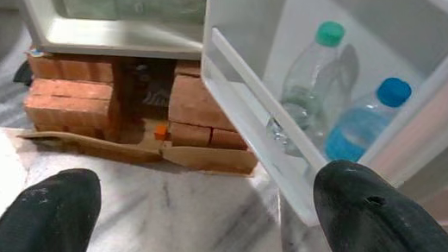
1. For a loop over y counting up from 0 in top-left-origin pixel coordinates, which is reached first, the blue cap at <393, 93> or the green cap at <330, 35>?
the green cap
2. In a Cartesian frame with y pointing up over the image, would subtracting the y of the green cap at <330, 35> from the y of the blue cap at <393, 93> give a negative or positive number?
negative
